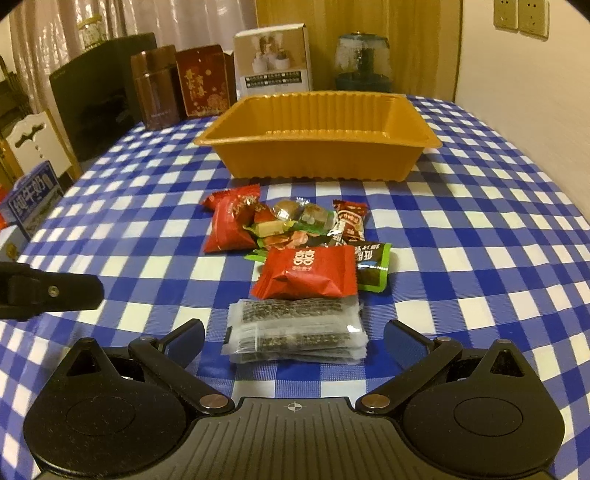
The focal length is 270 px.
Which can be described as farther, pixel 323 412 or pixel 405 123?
pixel 405 123

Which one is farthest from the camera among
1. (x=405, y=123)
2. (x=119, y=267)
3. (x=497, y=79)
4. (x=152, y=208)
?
(x=497, y=79)

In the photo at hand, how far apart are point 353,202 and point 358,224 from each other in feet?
0.09

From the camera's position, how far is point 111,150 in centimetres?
48.9

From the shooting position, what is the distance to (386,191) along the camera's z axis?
0.29m

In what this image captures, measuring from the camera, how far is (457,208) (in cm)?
26.8

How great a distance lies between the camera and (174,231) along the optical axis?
27.4 cm

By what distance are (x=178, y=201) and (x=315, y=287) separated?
22.7cm

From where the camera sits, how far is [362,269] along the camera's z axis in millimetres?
197

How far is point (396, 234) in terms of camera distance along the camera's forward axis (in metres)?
0.24

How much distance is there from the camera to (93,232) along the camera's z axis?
286mm

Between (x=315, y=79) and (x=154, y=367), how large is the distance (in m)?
0.69

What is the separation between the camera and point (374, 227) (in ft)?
0.83

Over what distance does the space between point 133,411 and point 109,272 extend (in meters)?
0.24

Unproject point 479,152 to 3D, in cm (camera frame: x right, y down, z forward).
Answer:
(31.5, -17.4, 36.7)

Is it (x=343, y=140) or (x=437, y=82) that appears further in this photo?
(x=437, y=82)

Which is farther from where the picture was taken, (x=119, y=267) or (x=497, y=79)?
(x=497, y=79)

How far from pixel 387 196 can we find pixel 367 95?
215mm

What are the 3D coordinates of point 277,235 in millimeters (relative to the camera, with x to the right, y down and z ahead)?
(-15, -18, 239)

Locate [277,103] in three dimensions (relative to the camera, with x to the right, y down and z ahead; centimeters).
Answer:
(-2.9, -25.4, 41.4)

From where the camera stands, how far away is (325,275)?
0.18 metres

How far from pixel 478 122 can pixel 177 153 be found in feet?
2.08

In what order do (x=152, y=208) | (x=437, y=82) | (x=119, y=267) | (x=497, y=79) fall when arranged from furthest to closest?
(x=437, y=82) > (x=497, y=79) > (x=152, y=208) > (x=119, y=267)
